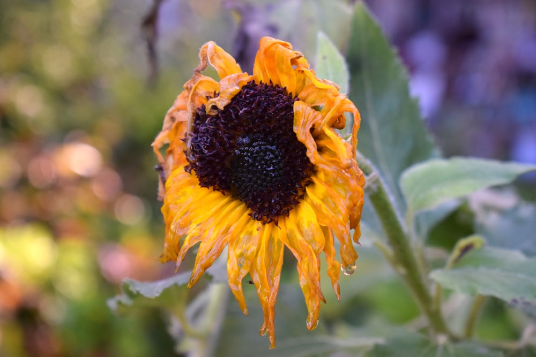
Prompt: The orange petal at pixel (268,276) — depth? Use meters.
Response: 0.292 metres

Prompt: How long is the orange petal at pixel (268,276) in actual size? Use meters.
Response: 0.049 metres

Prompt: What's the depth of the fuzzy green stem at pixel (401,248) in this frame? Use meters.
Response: 0.329 metres

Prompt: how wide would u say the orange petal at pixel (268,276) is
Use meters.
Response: 0.011 metres

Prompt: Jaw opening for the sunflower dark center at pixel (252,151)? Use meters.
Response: 0.050 metres

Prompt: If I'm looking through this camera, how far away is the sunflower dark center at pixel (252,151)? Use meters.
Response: 0.306 metres

